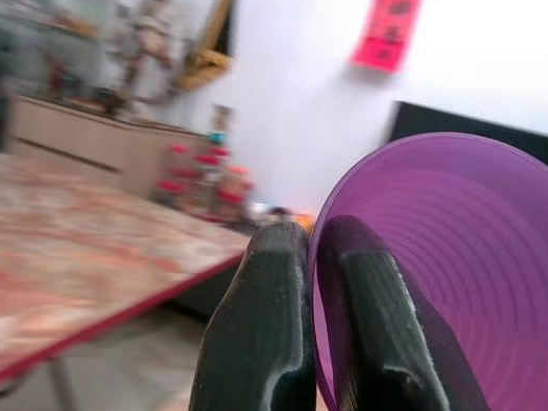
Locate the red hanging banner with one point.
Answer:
(392, 7)

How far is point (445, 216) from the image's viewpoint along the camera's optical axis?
131mm

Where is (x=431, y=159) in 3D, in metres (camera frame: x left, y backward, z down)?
(-0.043, -0.118, -0.013)

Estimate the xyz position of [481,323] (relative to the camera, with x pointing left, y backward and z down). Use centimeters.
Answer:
(-6.3, -13.0, 3.6)

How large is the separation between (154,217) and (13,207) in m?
0.30

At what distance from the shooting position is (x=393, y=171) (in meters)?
0.12

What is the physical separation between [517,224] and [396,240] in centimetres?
3.6

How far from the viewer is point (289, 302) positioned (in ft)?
0.20

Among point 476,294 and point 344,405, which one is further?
point 476,294

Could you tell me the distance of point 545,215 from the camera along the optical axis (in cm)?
11.5

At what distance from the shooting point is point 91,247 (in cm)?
79.2

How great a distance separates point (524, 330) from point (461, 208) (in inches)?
1.50

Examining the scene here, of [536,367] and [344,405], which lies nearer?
[344,405]

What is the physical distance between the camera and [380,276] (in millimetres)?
68

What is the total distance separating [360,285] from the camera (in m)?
0.07

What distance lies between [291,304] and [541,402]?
8.7cm

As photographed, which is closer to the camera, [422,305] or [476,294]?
[422,305]

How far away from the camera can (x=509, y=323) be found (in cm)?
12.3
